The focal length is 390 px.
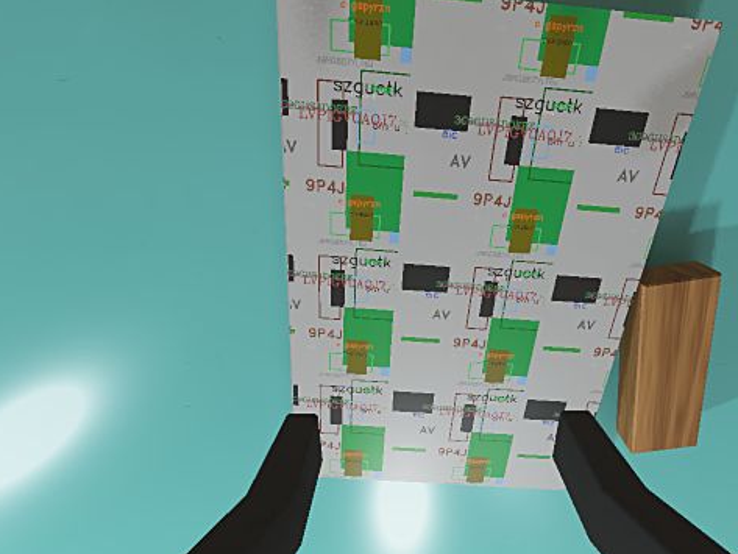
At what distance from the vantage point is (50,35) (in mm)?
179

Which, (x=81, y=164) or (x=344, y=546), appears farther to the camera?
(x=344, y=546)

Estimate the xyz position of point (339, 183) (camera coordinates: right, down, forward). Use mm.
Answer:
(-12, -40, 170)

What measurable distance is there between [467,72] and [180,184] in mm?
141

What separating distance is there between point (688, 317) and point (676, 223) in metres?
0.05

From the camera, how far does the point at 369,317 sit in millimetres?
193

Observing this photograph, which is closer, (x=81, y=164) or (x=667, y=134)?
(x=667, y=134)

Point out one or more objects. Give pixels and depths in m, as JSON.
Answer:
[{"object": "book", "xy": [470, 219], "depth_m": 0.169}, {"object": "block", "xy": [667, 356], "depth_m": 0.183}]

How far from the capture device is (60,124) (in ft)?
0.63

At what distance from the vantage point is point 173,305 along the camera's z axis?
222 mm

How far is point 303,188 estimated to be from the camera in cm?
17.2

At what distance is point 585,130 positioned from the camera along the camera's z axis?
0.15m

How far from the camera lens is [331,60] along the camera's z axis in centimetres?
15.3

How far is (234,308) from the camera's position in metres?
0.22

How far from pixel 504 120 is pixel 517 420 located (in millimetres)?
156

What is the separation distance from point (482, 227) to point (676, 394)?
14.3 centimetres

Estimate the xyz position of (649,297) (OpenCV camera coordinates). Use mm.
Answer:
(135, 10, 172)
